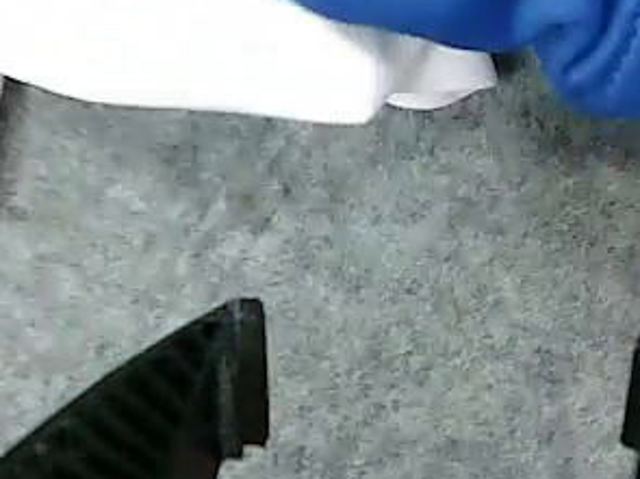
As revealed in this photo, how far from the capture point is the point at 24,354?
201 mm

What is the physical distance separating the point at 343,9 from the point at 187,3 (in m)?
0.028

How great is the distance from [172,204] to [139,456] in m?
0.093

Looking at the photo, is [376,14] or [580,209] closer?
[376,14]

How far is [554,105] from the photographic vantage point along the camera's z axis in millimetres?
185

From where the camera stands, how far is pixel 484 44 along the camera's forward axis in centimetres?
14.3

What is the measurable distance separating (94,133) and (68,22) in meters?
0.032

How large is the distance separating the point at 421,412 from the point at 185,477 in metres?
0.107

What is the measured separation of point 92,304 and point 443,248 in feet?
0.232

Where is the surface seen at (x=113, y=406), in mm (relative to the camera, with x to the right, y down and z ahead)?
(-22, 18, 109)

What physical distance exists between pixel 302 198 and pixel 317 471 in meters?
0.061

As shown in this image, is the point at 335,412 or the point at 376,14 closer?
the point at 376,14

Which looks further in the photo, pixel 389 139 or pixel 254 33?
pixel 389 139

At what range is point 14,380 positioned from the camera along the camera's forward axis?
8.00 inches

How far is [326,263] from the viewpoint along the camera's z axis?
0.639ft

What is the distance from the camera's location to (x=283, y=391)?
0.205 m

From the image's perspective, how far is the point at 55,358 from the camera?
202 mm

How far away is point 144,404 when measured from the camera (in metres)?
0.110

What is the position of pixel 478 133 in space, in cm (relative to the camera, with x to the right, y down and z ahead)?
(3.0, -2.0, 18.6)

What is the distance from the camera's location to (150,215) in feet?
0.627

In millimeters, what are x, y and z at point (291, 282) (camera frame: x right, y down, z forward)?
(-6, 9, 196)
